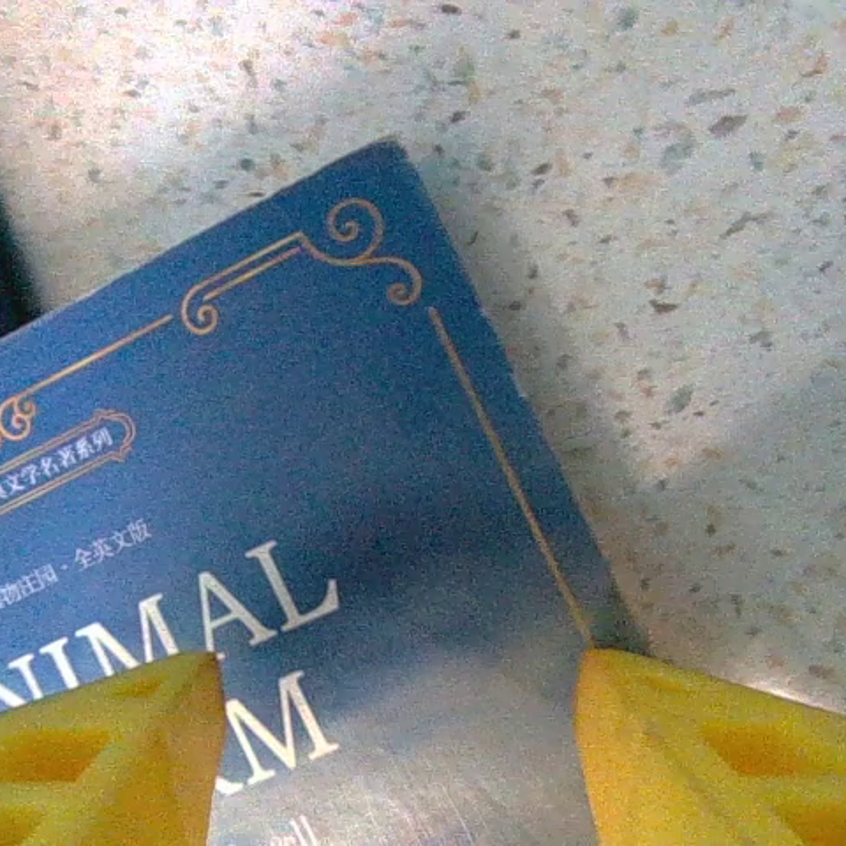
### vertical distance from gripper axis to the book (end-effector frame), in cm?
up: 2.5

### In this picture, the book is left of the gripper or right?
left

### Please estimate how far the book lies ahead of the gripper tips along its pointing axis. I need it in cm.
2.0

